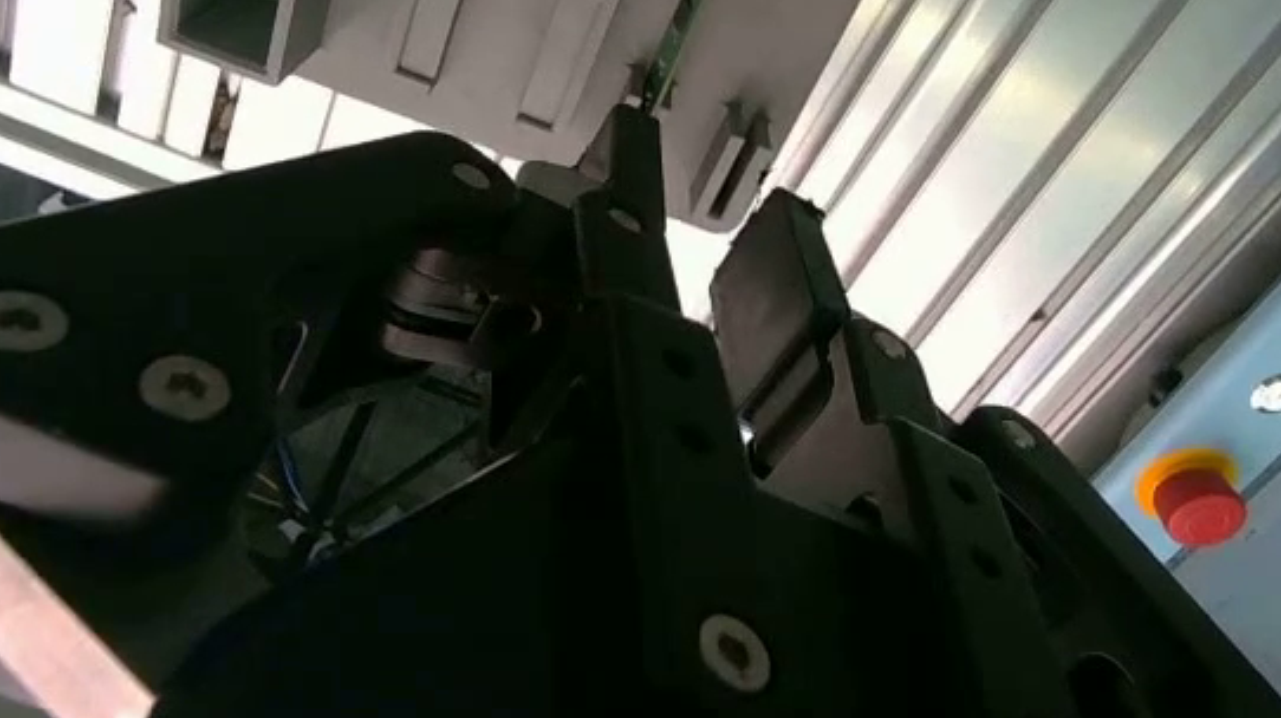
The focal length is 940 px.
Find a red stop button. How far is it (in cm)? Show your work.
Location: (1201, 513)
Edge pixels: (1182, 471), (1219, 545)
Apparent size = √((1219 − 1182)² + (545 − 471)²) = 83 px
Physical size ≈ 3.1 cm
Depth = focal length × physical size / apparent size = 940 × 3.1 / 83 = 35.1 cm
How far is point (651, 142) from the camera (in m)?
0.146
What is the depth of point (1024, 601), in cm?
8.4
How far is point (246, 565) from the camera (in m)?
0.070
